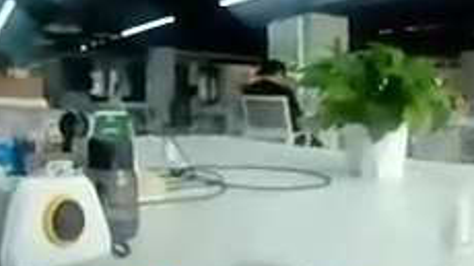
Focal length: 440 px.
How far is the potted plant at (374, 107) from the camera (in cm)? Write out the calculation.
Physical size ≈ 25.4 cm
Edges: (341, 131), (432, 67)
Size in pixels = √((432 - 341)² + (131 - 67)²) = 111 px
Distance from the camera = focal length · physical size / size in pixels = 440 · 25.4 / 111 = 100.7 cm
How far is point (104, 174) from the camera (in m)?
0.503
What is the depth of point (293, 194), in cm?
83.5
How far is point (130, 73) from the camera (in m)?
5.890
